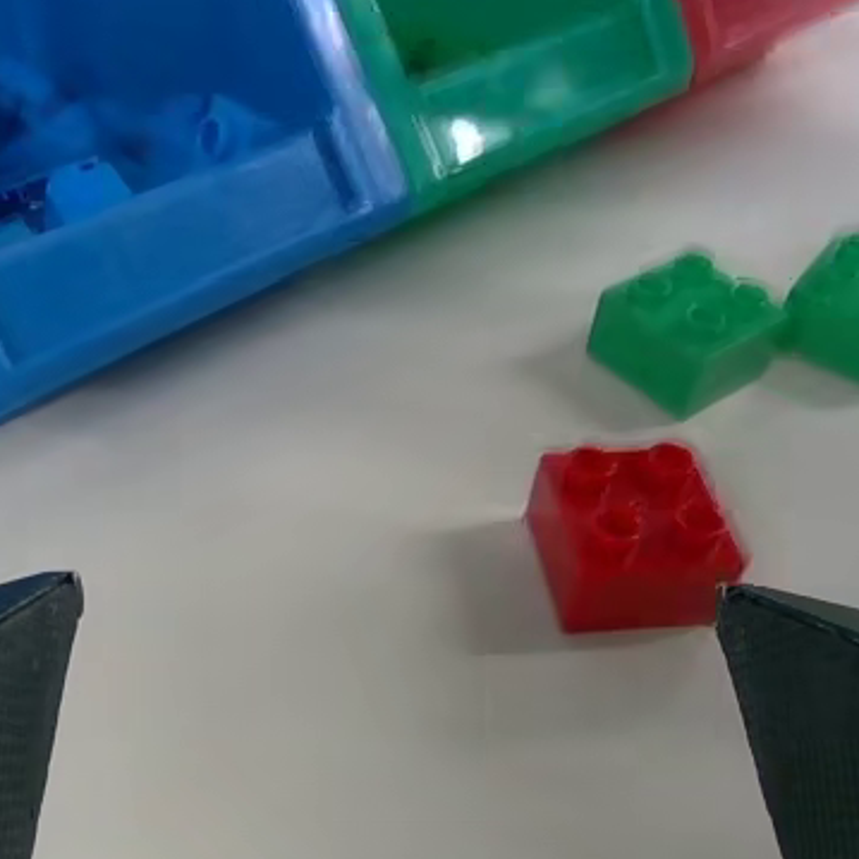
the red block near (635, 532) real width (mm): 39
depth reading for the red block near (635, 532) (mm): 175
